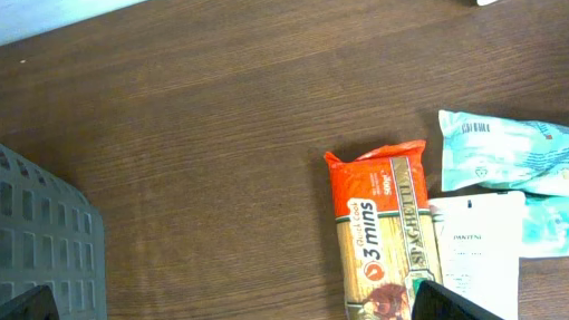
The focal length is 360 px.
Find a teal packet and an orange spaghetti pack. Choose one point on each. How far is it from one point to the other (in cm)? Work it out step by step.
Teal packet: at (524, 156), depth ≈ 31.8 cm
Orange spaghetti pack: at (384, 220), depth ≈ 32.3 cm
Difference in the image plane ≈ 13.6 cm
Depth difference = 32.3 − 31.8 = 0.5 cm
Straight-line distance = √(difference in the image plane² + depth difference²) = √(13.6² + 0.5²) = 13.6 cm
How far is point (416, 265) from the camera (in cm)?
31.0
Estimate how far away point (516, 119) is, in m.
0.357
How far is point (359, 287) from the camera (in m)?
0.318
